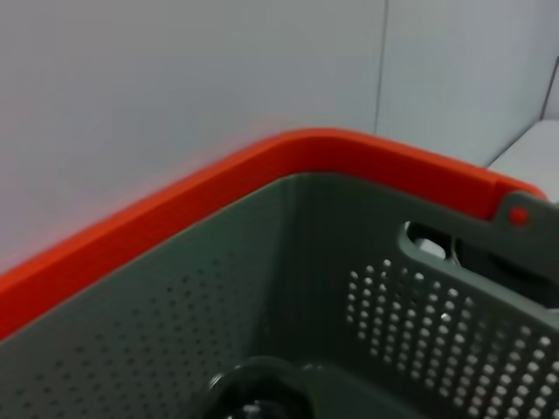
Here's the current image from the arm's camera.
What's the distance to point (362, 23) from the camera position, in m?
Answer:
Around 0.328 meters.
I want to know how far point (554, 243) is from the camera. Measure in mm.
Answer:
Around 242 millimeters.
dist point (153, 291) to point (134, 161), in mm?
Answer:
Around 71 millimeters.
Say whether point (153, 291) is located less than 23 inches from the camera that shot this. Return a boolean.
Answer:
True
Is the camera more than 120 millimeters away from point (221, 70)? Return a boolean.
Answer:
True
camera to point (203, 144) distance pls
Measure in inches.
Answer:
Around 10.8 inches.
